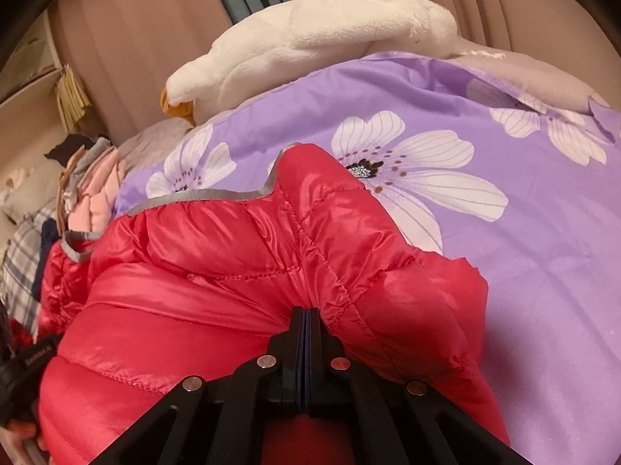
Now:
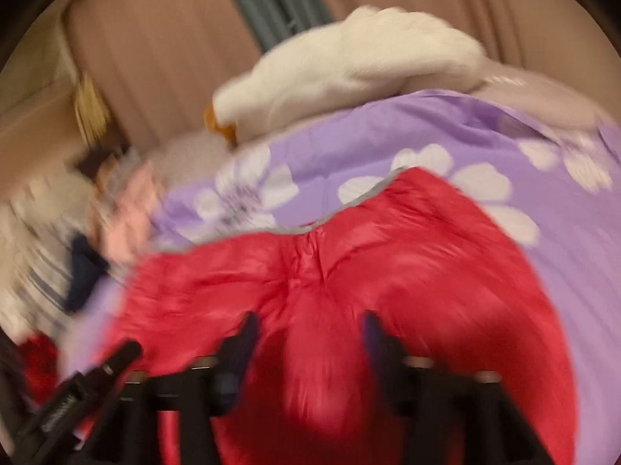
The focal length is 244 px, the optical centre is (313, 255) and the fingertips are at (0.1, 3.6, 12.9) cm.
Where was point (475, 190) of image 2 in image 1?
[428, 158]
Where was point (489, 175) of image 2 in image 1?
[449, 142]
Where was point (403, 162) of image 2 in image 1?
[347, 131]
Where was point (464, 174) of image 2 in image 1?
[417, 141]
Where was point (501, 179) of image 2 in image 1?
[464, 146]
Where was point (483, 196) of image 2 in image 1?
[438, 164]
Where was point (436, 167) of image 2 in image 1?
[384, 134]
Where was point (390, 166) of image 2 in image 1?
[332, 136]
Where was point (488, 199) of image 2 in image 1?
[443, 168]
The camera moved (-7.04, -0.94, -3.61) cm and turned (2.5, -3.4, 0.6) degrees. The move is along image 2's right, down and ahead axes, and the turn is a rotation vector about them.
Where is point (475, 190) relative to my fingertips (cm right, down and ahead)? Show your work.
Match in image 1: (428, 158)
Lens distortion: too large to triangulate
Depth ≈ 21.7 cm
Right of the camera ≈ 17.8 cm
Down from the camera ≈ -7.0 cm
From the fingertips = (right, down, depth) - fingertips = (17.8, -7.0, 21.7) - (0.1, 3.6, 12.9) = (17.7, -10.6, 8.8) cm
Between the fingers? no
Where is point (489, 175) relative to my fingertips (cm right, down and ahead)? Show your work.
Match in image 1: (449, 142)
Lens distortion: too large to triangulate
Depth ≈ 22.4 cm
Right of the camera ≈ 21.1 cm
Down from the camera ≈ -9.5 cm
From the fingertips = (right, down, depth) - fingertips = (21.1, -9.5, 22.4) - (0.1, 3.6, 12.9) = (21.0, -13.1, 9.5) cm
Between the fingers? no
